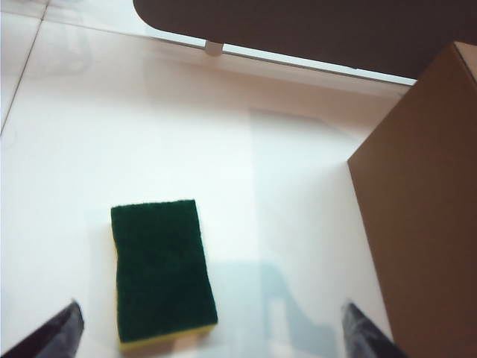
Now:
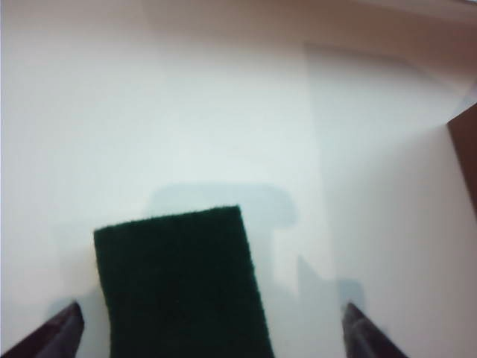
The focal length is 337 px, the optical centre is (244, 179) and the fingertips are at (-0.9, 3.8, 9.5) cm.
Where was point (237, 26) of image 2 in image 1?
[205, 96]
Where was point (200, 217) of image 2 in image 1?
[171, 204]
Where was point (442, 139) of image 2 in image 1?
[343, 172]
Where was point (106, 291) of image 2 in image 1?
[116, 240]
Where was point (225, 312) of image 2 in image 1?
[182, 255]
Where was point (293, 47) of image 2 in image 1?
[241, 110]
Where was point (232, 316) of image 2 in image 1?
[186, 258]
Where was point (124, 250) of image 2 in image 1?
[127, 219]
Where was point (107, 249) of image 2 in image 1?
[118, 218]
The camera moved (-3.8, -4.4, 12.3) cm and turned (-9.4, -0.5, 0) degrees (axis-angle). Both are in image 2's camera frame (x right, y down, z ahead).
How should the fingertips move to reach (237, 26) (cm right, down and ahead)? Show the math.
Same point in image 1: (205, 96)
Lens distortion: small
Corrected for the turn = (205, 96) rotated by (9.4, 0.5, 0) degrees = (206, 34)
Disparity in x = 206 − 237 = -31 px
Pixels from centre = 206 − 244 = -38 px
Depth = (focal length × move right − pixels from centre × move ahead) / disparity = (337 × (-3.8) − (-38) × 12.3) / (-31) = (-1280.6 − (-467.4)) / (-31) = -813.2 / (-31) = 26.2 cm
Right of the camera = (x − centre x) × depth / focal length = (237 − 244) × 26.2 / 337 = -0.5 cm
Down from the camera = (y − centre y) × depth / focal length = (26 − 179) × 26.2 / 337 = -11.9 cm
From the fingertips = (right, down, depth) − fingertips = (-0.5, -11.9, 26.2) − (-0.9, 3.8, 9.5) = (0.4, -15.7, 16.7) cm
If I closed now, would that point be between the fingertips? no
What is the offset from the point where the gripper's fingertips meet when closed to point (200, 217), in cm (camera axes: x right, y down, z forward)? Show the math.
Same point in image 1: (171, 204)
Lens distortion: small
Corrected for the turn = (171, 204) rotated by (9.4, 0.5, 0) degrees = (174, 149)
Disparity in y = 149 − 217 = -68 px
Pixels from centre = 149 − 179 = -30 px
Depth = (focal length × move down − pixels from centre × move ahead) / disparity = (337 × (-4.4) − (-30) × 12.3) / (-68) = (-1482.8 − (-369)) / (-68) = -1113.8 / (-68) = 16.4 cm
Right of the camera = (x − centre x) × depth / focal length = (200 − 244) × 16.4 / 337 = -2.1 cm
Down from the camera = (y − centre y) × depth / focal length = (217 − 179) × 16.4 / 337 = 1.8 cm
From the fingertips = (right, down, depth) − fingertips = (-2.1, 1.8, 16.4) − (-0.9, 3.8, 9.5) = (-1.2, -2.0, 6.9) cm
If I closed now, would that point be between the fingertips? no
